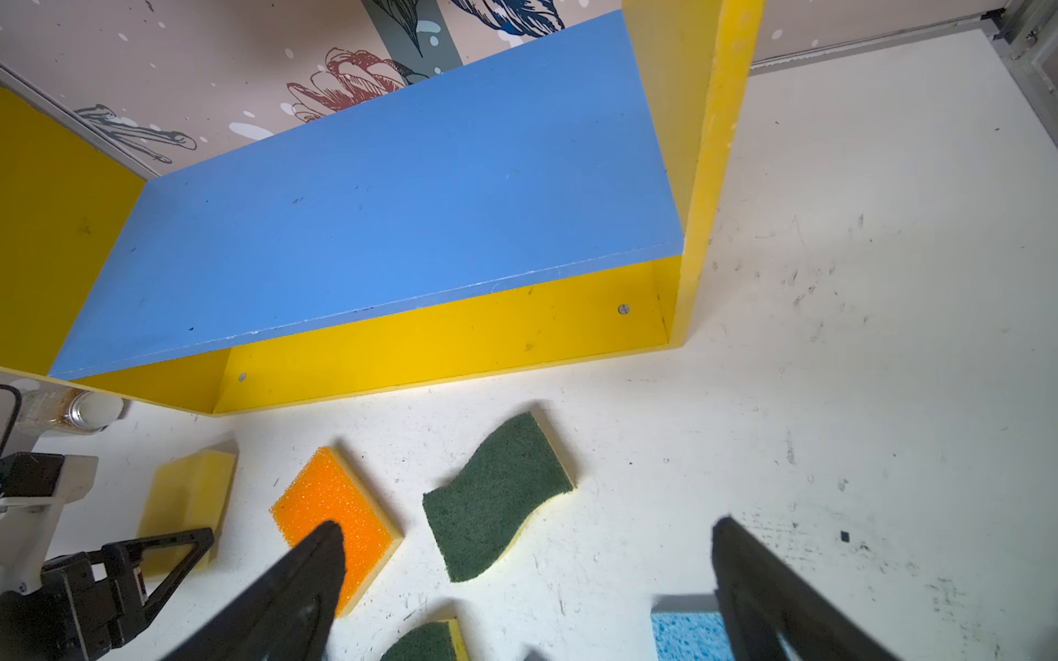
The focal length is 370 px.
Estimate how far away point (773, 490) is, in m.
0.255
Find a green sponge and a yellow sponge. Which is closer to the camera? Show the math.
Green sponge: at (479, 510), depth ≈ 28.3 cm
Yellow sponge: at (193, 480), depth ≈ 36.2 cm
Comparison: 28.3 < 36.2
Closer to the camera: green sponge
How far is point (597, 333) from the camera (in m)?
0.323
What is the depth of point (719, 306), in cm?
31.4
